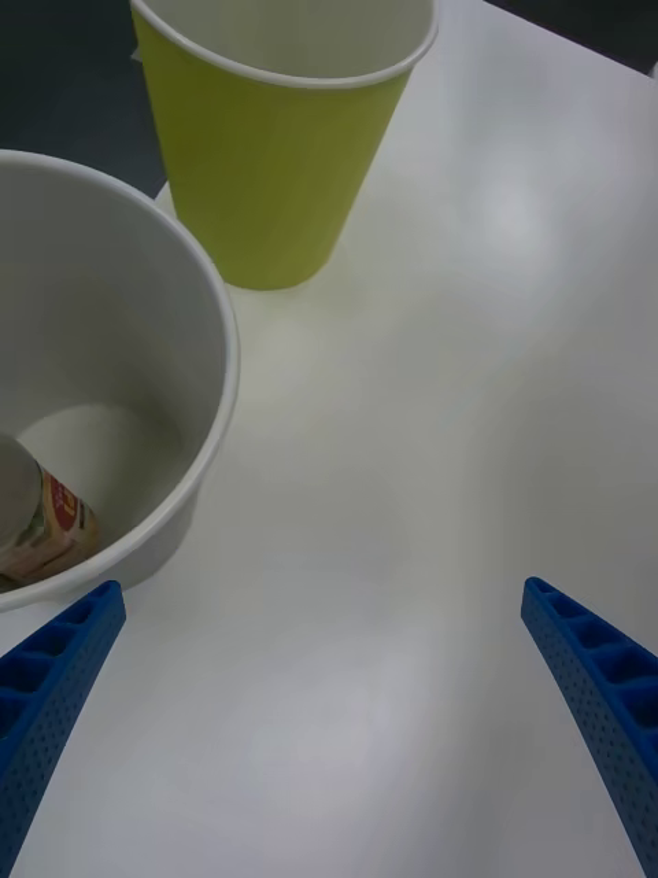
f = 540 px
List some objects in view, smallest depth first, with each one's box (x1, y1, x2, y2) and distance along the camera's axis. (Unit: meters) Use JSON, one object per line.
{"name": "small labeled can", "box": [0, 435, 99, 590], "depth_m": 0.293}
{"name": "green paper cup", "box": [132, 0, 437, 289], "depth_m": 0.326}
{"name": "white paper cup", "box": [0, 151, 239, 610], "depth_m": 0.367}

